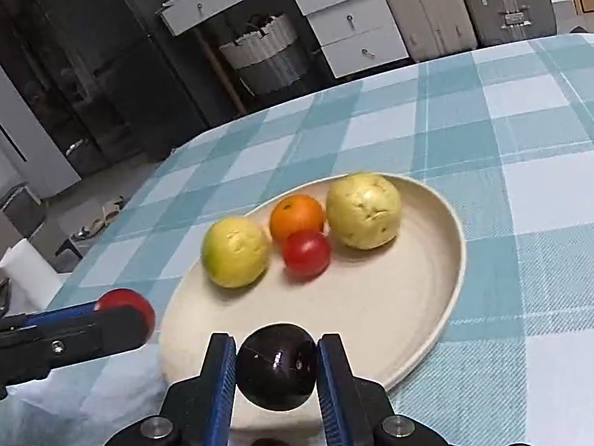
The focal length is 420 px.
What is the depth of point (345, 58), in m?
1.638
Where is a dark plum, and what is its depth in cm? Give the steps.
Pixel: (274, 364)
Endpoints: (274, 410), (278, 323)
Apparent span = √((278 - 274)² + (410 - 323)²) = 87 px
True span ≈ 2.5 cm
Distance from the camera = focal length · true span / apparent span = 420 · 2.5 / 87 = 12.1 cm
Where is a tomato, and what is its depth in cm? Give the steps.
Pixel: (305, 250)
Endpoints: (306, 230), (306, 279)
Apparent span = 279 - 230 = 49 px
True span ≈ 3.1 cm
Distance from the camera = focal length · true span / apparent span = 420 · 3.1 / 49 = 26.6 cm
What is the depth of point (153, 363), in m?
0.291
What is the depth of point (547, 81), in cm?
31.6
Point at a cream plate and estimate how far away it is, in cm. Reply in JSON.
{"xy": [388, 299], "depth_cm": 22.7}
